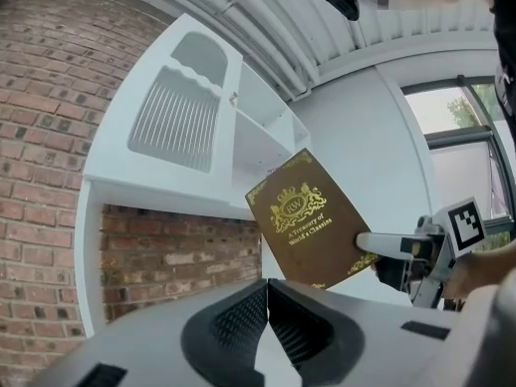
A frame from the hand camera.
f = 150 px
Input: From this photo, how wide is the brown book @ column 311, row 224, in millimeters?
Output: about 149mm
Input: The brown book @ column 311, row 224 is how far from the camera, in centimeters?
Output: about 22.9cm
